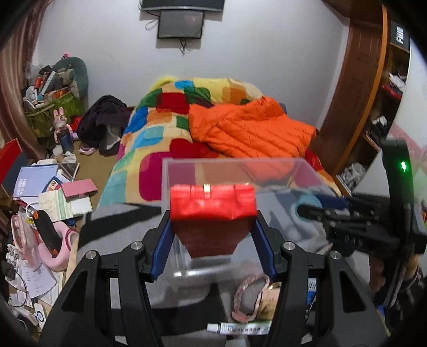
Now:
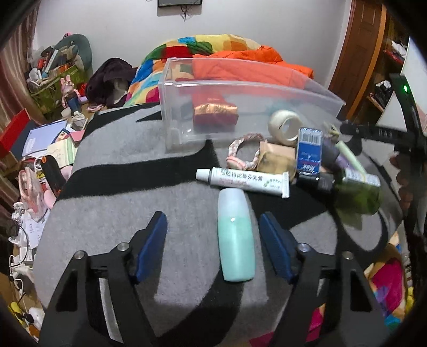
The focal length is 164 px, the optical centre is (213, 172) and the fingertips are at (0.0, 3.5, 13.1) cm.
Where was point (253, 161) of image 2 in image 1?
[254, 310]
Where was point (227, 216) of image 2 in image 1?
out of view
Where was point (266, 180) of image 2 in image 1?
[263, 328]
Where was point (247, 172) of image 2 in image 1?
[249, 325]
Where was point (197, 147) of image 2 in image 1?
[203, 293]
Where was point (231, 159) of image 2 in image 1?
[236, 315]
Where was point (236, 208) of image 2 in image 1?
out of view
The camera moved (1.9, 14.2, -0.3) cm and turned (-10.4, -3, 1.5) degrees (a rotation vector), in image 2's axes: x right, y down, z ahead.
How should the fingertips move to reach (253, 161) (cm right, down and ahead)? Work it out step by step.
In image 1: (254, 310)
Lens distortion: too large to triangulate
Estimated depth ≈ 15.8 cm
Right of the camera = (x - centre x) * depth / focal length = (253 - 213) * 15.8 / 164 = 3.9 cm
Down from the camera = (y - centre y) * depth / focal length = (161 - 172) * 15.8 / 164 = -1.1 cm
Offset = (right, down, depth) - fingertips = (3.9, -1.1, 15.8) - (0.0, 3.5, 13.1) = (3.9, -4.6, 2.7) cm
Would the fingertips close on that exact spot? no
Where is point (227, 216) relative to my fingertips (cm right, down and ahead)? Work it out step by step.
In image 1: out of view, so can't triangulate
Estimated depth ≈ 11.2 cm
Right of the camera = (x - centre x) * depth / focal length = (227 - 213) * 11.2 / 164 = 1.0 cm
Down from the camera = (y - centre y) * depth / focal length = (216 - 172) * 11.2 / 164 = 3.0 cm
Offset = (right, down, depth) - fingertips = (1.0, 3.0, 11.2) - (0.0, 3.5, 13.1) = (1.0, -0.5, -1.9) cm
Would the fingertips close on that exact spot? yes
